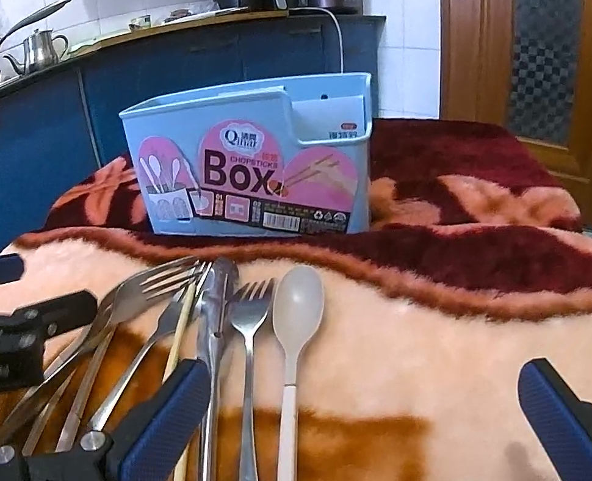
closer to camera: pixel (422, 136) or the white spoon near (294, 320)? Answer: white spoon near (294, 320)
